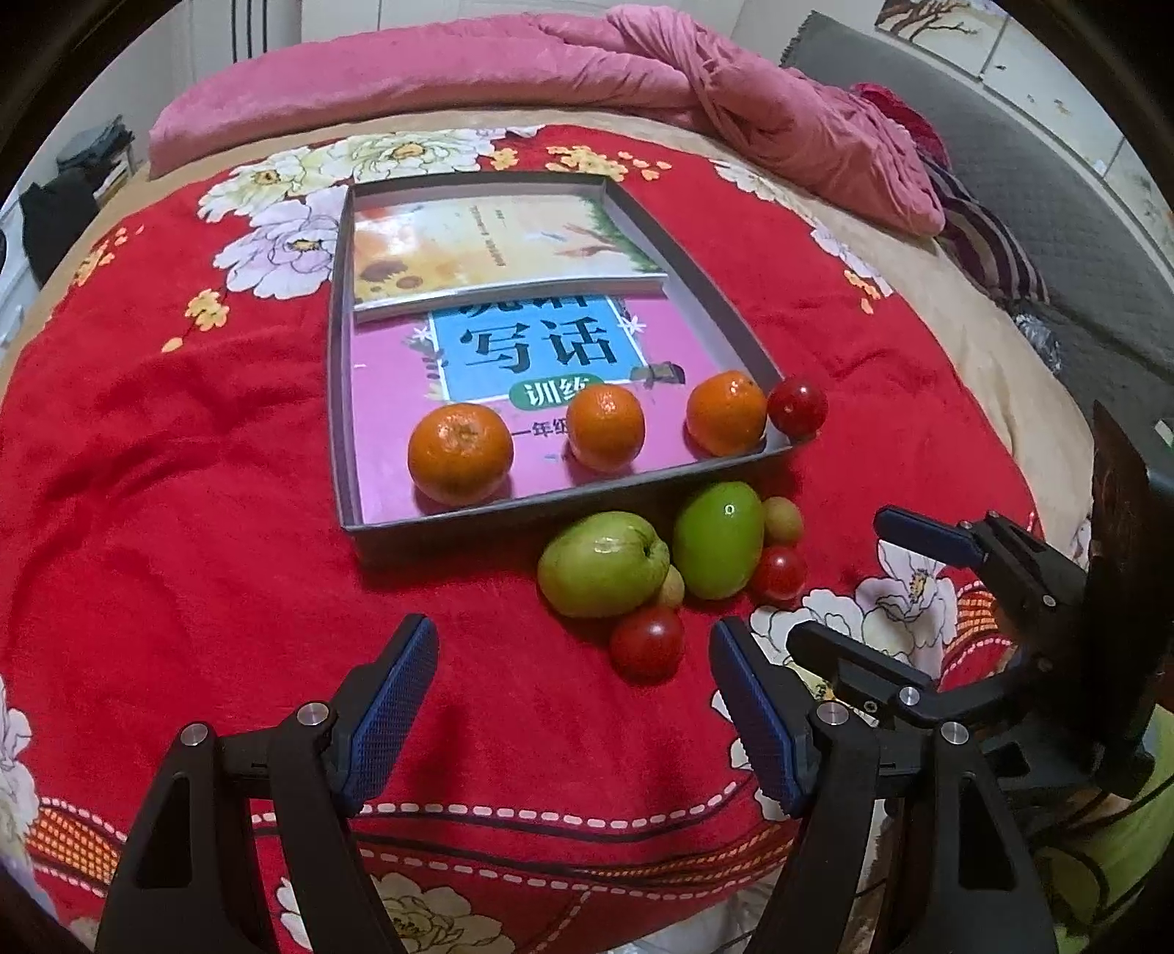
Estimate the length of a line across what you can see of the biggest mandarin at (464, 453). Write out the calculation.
True size ~ 4.1 cm
Endpoints: (408, 462), (513, 447)
Size in the image = sqrt((513 - 408)**2 + (462 - 447)**2) = 106 px
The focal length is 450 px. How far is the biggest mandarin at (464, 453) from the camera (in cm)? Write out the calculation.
Distance from the camera = focal length * true size / size in the image = 450 * 4.1 / 106 = 17.4 cm
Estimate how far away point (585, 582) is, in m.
0.161
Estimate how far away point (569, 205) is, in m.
0.317
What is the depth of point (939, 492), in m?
0.256
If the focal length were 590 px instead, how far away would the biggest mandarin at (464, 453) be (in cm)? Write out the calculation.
Distance from the camera = focal length * true size / size in the image = 590 * 4.1 / 106 = 22.8 cm
